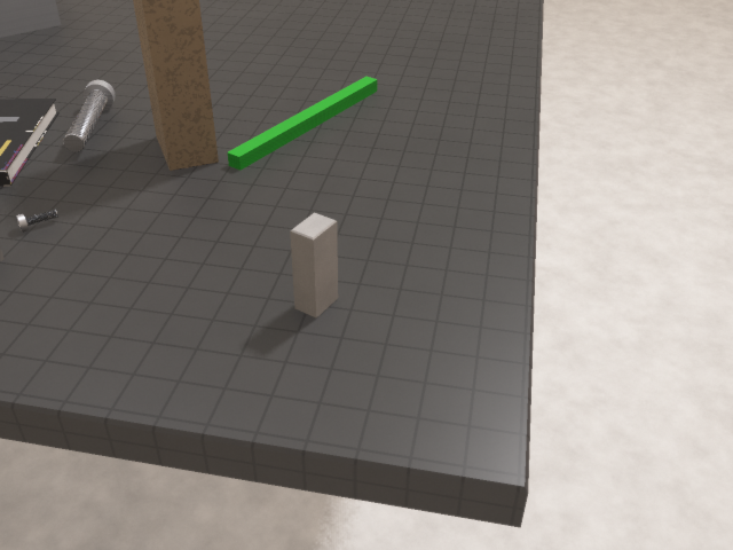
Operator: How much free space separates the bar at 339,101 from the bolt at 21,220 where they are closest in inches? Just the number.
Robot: 5.1
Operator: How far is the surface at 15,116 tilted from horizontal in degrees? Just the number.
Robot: 0
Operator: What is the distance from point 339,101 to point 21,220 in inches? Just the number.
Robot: 11.0
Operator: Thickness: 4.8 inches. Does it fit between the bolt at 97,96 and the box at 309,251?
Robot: Yes
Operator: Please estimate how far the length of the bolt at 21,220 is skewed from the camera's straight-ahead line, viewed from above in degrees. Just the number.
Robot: 56
